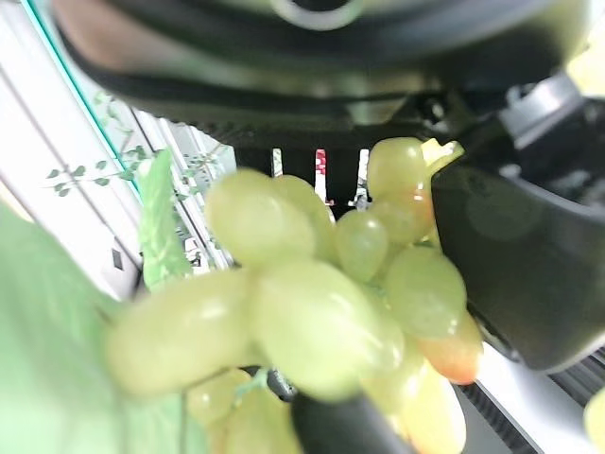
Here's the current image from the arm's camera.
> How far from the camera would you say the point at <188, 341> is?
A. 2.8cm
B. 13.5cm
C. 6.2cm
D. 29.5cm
C
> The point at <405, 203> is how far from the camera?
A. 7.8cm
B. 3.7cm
A
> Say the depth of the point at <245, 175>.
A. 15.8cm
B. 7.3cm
B
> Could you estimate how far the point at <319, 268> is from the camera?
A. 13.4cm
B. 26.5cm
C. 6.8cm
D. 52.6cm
C
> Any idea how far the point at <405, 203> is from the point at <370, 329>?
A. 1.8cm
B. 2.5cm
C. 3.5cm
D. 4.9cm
C
